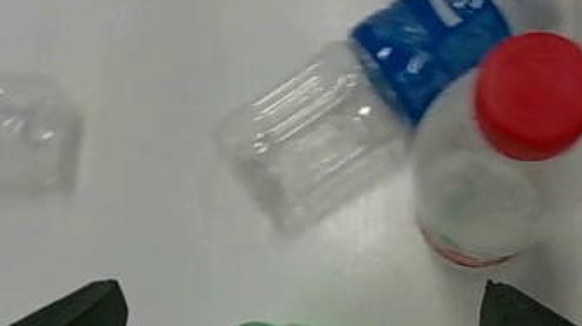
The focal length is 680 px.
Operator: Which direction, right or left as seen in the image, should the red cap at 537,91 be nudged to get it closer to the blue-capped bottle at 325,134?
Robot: Left
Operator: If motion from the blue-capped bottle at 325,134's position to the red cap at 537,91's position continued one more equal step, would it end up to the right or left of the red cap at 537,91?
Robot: Right
